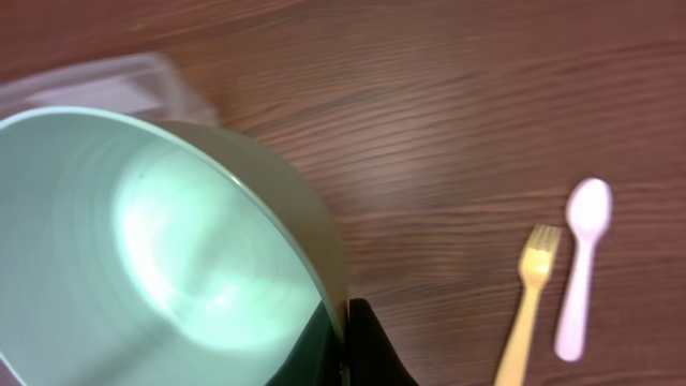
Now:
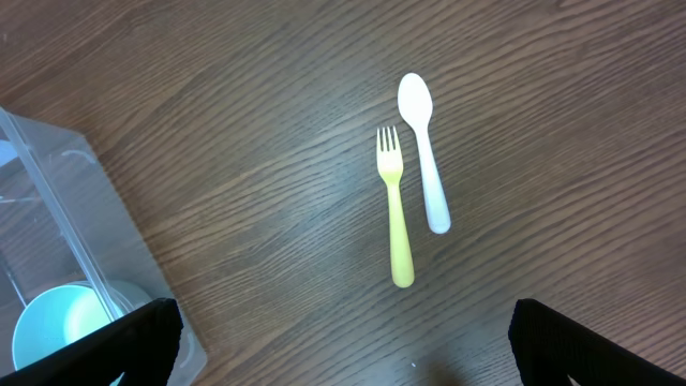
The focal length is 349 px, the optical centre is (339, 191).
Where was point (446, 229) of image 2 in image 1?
[572, 358]
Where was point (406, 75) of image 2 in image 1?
[589, 179]
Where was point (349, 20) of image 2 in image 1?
[545, 96]
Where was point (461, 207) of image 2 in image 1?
[597, 340]
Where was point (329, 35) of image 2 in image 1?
[517, 103]
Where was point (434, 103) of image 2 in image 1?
[607, 217]
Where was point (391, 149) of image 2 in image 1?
[543, 249]
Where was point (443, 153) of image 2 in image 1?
[598, 275]
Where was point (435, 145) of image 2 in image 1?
[593, 263]
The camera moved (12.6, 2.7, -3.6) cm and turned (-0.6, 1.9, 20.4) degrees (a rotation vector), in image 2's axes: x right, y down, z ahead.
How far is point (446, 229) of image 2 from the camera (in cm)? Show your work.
Match in image 1: (572, 358)
Lens distortion: small
Without the rotation = (572, 358) rotated by (0.6, -1.9, -20.4) degrees = (596, 263)
Shift in x = 596 - 446 = 150 px
Pixels from centre = 596 - 339 = 257 px
Depth = (focal length * move right - pixels from centre * move ahead) / shift = (349 * 12.6 - 257 * (-3.6)) / 150 = (4397.4 - (-925.2)) / 150 = 5322.6 / 150 = 35.5 cm
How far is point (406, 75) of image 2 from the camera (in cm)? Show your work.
Match in image 1: (589, 179)
Lens distortion: small
Without the rotation = (589, 179) rotated by (0.6, -1.9, -20.4) degrees = (553, 93)
Shift in x = 553 - 406 = 147 px
Pixels from centre = 553 - 339 = 214 px
Depth = (focal length * move right - pixels from centre * move ahead) / shift = (349 * 12.6 - 214 * (-3.6)) / 147 = (4397.4 - (-770.4)) / 147 = 5167.8 / 147 = 35.2 cm
